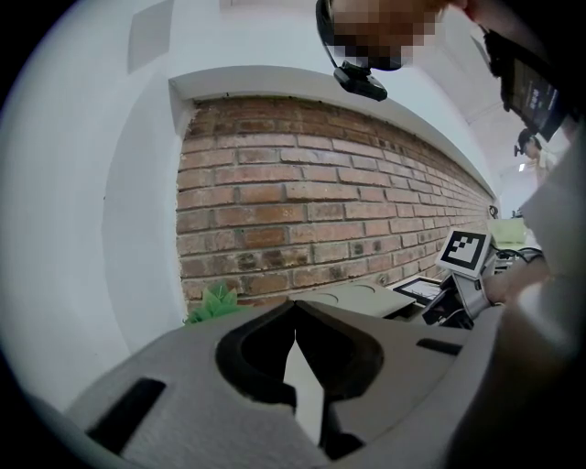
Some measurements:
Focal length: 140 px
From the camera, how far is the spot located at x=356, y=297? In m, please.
approx. 0.284 m
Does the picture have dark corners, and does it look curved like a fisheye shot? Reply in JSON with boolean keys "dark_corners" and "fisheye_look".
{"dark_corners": true, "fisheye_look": true}
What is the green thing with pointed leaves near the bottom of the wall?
It is a green plant that looks like a succulent.
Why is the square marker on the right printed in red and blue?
The square marker on the right is actually black and white, not red and blue.
